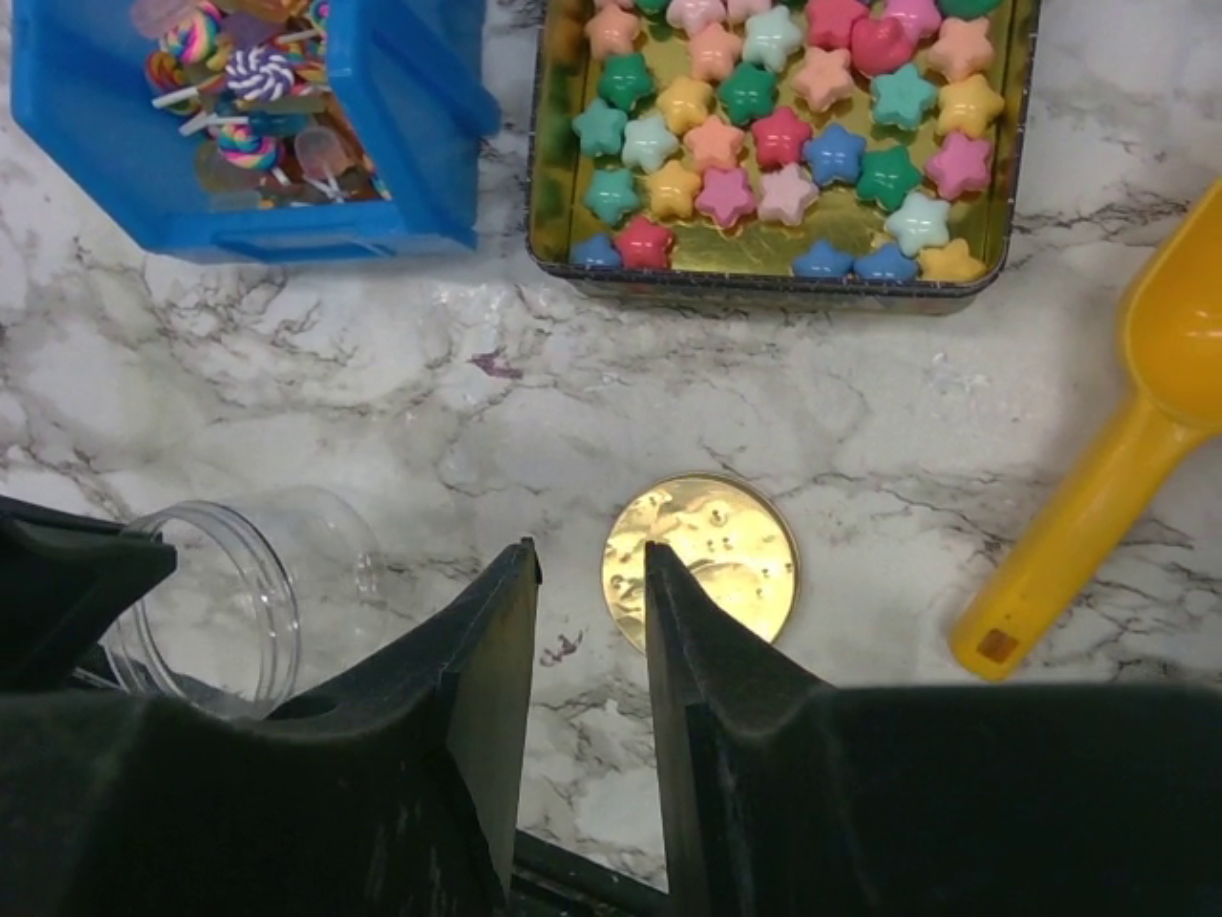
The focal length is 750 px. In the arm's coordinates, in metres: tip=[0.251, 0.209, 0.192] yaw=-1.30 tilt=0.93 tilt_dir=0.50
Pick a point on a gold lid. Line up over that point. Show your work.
Gold lid: pixel (722, 530)
Where the gripper would land: (721, 520)
Gap right in the image ≈ 0.000 m
Gap up in the image ≈ -0.004 m
Image right, in the arm's axes = (cos(yaw), sin(yaw)) = (cos(-1.30), sin(-1.30)) = (0.267, -0.964)
Image up, in the arm's axes = (-sin(yaw), cos(yaw)) = (0.964, 0.267)
Move = gap right × image right + gap up × image up = 0.000 × (0.267, -0.964) + (-0.004) × (0.964, 0.267) = (-0.004, -0.001) m
Goal = tip + move = (0.251, 0.209) + (-0.004, -0.001) = (0.247, 0.208) m
Length of the move = √((-0.004)² + (-0.001)²) = 0.004 m
Lined up to begin with (within 0.02 m)? 0.004 < 0.02, so yes
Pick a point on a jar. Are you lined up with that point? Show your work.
Jar: pixel (239, 600)
Where the gripper would land: (721, 520)
Gap right in the image ≈ -0.258 m
Gap up in the image ≈ -0.044 m
Image right, in the arm's axes = (cos(yaw), sin(yaw)) = (cos(-1.30), sin(-1.30)) = (0.267, -0.964)
Image up, in the arm's axes = (-sin(yaw), cos(yaw)) = (0.964, 0.267)
Move = gap right × image right + gap up × image up = -0.258 × (0.267, -0.964) + (-0.044) × (0.964, 0.267) = (-0.111, 0.237) m
Goal = tip + move = (0.251, 0.209) + (-0.111, 0.237) = (0.140, 0.446) m
Length of the move = √((-0.111)² + 0.237²) = 0.262 m
Lined up (within 0.02 m)? 0.262 ≥ 0.02, so no
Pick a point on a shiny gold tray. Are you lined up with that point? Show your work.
Shiny gold tray: pixel (760, 249)
Where the gripper would land: (721, 520)
Gap right in the image ≈ 0.018 m
Gap up in the image ≈ 0.111 m
Image right, in the arm's axes = (cos(yaw), sin(yaw)) = (cos(-1.30), sin(-1.30)) = (0.267, -0.964)
Image up, in the arm's axes = (-sin(yaw), cos(yaw)) = (0.964, 0.267)
Move = gap right × image right + gap up × image up = 0.018 × (0.267, -0.964) + 0.111 × (0.964, 0.267) = (0.112, 0.012) m
Goal = tip + move = (0.251, 0.209) + (0.112, 0.012) = (0.363, 0.221) m
Length of the move = √(0.112² + 0.012²) = 0.113 m
Lined up (within 0.02 m)? 0.113 ≥ 0.02, so no
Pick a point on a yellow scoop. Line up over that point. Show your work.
Yellow scoop: pixel (1169, 415)
Where the gripper would land: (721, 520)
Gap right in the image ≈ 0.149 m
Gap up in the image ≈ 0.034 m
Image right, in the arm's axes = (cos(yaw), sin(yaw)) = (cos(-1.30), sin(-1.30)) = (0.267, -0.964)
Image up, in the arm's axes = (-sin(yaw), cos(yaw)) = (0.964, 0.267)
Move = gap right × image right + gap up × image up = 0.149 × (0.267, -0.964) + 0.034 × (0.964, 0.267) = (0.073, -0.135) m
Goal = tip + move = (0.251, 0.209) + (0.073, -0.135) = (0.324, 0.074) m
Length of the move = √(0.073² + (-0.135)²) = 0.153 m
Lined up to begin with (within 0.02 m)? 0.153 ≥ 0.02, so no
